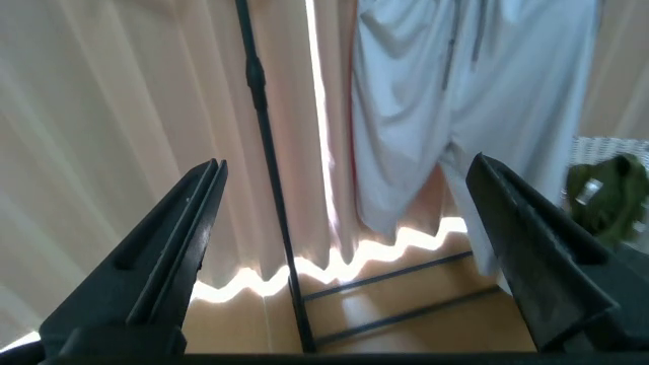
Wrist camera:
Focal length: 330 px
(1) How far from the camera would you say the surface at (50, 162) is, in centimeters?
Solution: 77.3
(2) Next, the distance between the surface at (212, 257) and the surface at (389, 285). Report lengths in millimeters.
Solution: 601
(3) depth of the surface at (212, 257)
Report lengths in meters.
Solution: 1.064
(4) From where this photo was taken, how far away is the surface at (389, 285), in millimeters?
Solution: 1131
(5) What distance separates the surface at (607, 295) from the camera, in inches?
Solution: 3.4
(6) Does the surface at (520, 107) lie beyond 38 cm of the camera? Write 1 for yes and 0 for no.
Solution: 1
